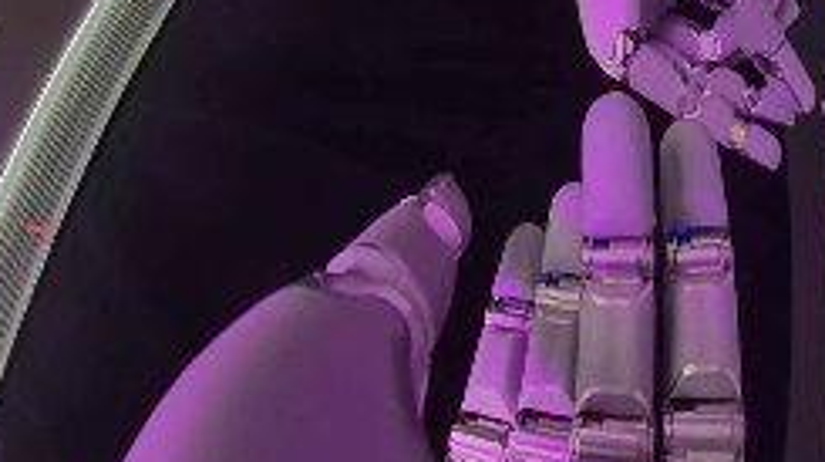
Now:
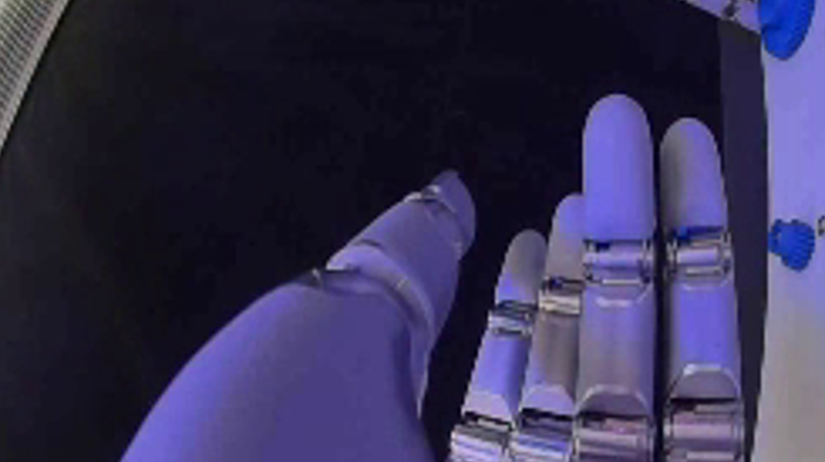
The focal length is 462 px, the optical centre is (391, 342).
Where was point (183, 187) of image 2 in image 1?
[243, 284]
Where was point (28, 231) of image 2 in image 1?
[86, 306]
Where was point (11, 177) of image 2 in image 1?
[70, 248]
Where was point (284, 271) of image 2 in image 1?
hidden
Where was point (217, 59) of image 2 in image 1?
[278, 155]
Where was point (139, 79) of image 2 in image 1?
[200, 167]
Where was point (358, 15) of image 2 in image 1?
[420, 120]
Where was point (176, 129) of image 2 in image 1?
[237, 224]
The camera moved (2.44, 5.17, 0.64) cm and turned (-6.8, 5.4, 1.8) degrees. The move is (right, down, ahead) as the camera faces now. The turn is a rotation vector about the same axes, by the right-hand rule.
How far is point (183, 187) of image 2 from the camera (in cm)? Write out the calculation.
Match in image 1: (243, 284)
Lens distortion: too large to triangulate
Estimated depth ≈ 73.1 cm
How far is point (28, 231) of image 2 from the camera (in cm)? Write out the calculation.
Match in image 1: (86, 306)
Lens distortion: too large to triangulate
Estimated depth ≈ 84.1 cm
